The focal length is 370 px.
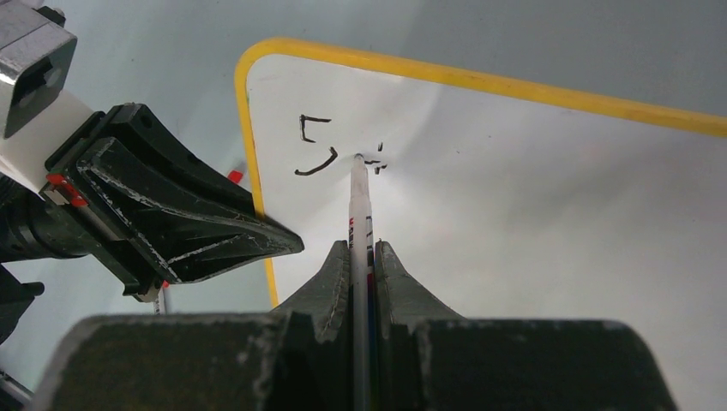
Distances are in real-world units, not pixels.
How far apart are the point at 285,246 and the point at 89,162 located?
0.358 feet

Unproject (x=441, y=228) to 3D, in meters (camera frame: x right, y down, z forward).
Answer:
(0.042, 0.012, 0.207)

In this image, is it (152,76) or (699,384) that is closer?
(699,384)

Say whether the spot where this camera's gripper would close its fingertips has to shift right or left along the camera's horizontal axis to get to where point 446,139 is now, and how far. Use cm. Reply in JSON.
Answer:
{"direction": "right", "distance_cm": 3.8}

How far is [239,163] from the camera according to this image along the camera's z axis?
0.389 meters

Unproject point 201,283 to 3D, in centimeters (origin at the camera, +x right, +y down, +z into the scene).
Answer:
(-17.1, 8.0, 38.0)

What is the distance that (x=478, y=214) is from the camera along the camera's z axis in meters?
0.193

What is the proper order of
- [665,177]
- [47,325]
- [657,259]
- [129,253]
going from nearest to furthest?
[665,177], [657,259], [129,253], [47,325]

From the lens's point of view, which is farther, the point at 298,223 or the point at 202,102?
the point at 202,102

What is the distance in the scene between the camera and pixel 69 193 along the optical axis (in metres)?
0.175

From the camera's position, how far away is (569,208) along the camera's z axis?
173 millimetres

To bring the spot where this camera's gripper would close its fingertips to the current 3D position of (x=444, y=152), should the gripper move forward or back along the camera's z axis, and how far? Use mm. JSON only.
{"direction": "forward", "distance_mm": 26}

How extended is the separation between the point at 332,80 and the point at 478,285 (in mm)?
144

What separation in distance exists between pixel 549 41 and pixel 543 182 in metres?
0.271

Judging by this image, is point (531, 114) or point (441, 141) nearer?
point (531, 114)

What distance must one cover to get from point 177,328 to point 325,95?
0.146 meters

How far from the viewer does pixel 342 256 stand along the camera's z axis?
120 mm

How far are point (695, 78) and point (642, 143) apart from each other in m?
0.309

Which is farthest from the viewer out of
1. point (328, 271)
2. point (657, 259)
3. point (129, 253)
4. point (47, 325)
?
point (47, 325)

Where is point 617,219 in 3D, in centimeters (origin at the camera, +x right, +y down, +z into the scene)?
(11.4, 0.6, 16.6)

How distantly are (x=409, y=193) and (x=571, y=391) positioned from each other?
0.554ft

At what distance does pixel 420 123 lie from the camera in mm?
168

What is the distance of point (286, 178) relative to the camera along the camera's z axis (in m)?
0.203

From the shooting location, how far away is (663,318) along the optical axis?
177 mm

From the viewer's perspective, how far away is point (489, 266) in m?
0.210

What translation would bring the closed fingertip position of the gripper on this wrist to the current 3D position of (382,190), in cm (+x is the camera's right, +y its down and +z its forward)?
(0.9, -2.6, 5.1)

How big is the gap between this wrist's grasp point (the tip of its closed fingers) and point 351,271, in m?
0.043
